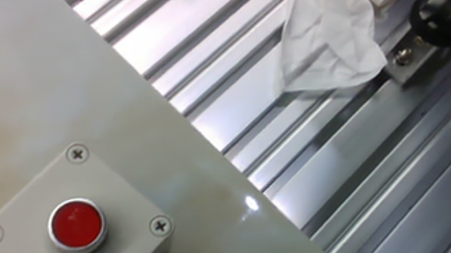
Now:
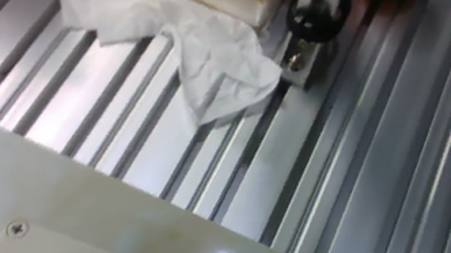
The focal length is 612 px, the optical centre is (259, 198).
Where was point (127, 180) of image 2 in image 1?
[196, 123]
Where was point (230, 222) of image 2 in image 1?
[280, 200]
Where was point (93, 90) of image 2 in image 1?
[192, 18]
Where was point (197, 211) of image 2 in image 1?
[253, 178]
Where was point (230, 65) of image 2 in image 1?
[336, 39]
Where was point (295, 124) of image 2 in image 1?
[381, 120]
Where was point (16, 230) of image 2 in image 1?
[76, 155]
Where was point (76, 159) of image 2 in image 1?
[155, 86]
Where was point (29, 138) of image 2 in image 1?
[116, 49]
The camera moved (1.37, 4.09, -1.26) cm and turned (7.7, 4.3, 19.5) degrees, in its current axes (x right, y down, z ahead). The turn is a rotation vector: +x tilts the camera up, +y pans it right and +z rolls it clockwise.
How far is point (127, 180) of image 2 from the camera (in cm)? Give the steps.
Match in image 1: (196, 123)
Lens distortion: small
With the camera's turn undone = (196, 123) rotated by (-7.7, -4.3, -19.5) degrees = (143, 237)
Disparity in y = 237 − 180 = 57 px
Pixels from centre = 237 − 198 = 39 px
Depth = (focal length × move down − pixels from centre × move ahead) / disparity = (612 × 4.09 − 39 × (-1.26)) / 57 = (2503.08 − (-49.14)) / 57 = 2552.22 / 57 = 44.8 cm
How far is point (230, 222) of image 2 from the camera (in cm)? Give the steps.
Match in image 1: (280, 200)
Lens distortion: small
With the camera's turn undone = (280, 200) rotated by (-7.7, -4.3, -19.5) degrees = (248, 282)
Disparity in y = 282 − 222 = 60 px
Pixels from centre = 282 − 198 = 84 px
Depth = (focal length × move down − pixels from centre × move ahead) / disparity = (612 × 4.09 − 84 × (-1.26)) / 60 = (2503.08 − (-105.84)) / 60 = 2608.92 / 60 = 43.5 cm
